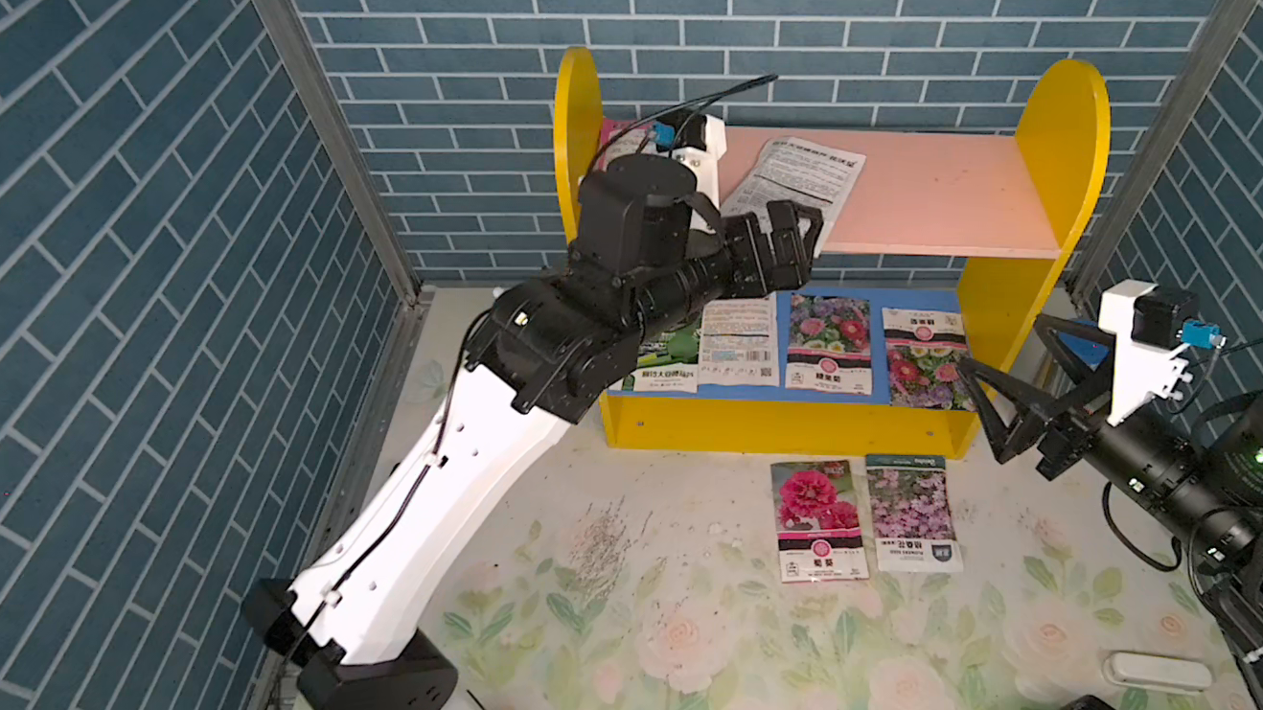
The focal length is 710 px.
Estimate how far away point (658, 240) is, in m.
0.437
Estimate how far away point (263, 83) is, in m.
0.884
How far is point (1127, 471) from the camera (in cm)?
47.7
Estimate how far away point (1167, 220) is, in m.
1.048
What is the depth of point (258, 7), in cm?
86.6
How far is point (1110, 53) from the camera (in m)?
0.953
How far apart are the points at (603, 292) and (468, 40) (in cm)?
66.4
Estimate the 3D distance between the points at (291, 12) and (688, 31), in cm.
50.1
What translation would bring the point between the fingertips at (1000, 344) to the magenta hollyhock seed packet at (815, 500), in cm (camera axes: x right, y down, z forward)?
-9.2, 21.4, 41.1
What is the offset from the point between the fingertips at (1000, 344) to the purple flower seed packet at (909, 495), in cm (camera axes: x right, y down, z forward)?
3.6, 20.5, 40.2
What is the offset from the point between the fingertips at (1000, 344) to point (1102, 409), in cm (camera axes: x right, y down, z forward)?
3.3, 4.4, -8.8
